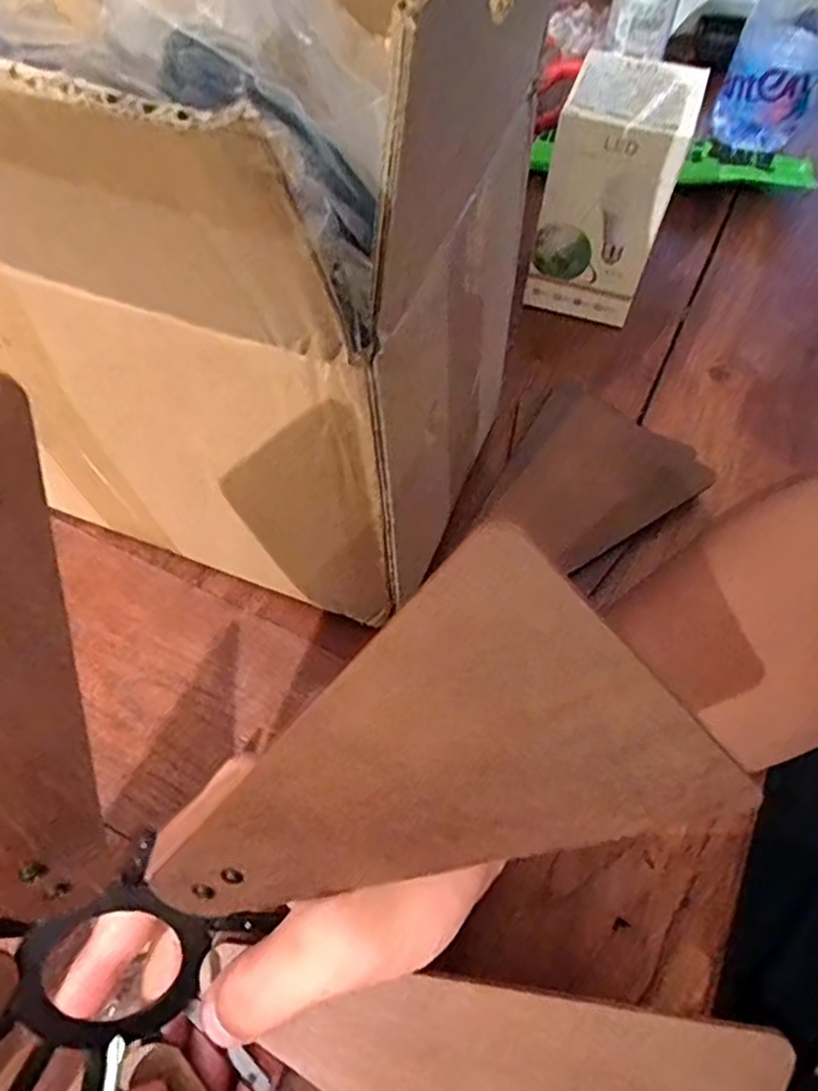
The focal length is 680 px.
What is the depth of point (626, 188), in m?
0.364
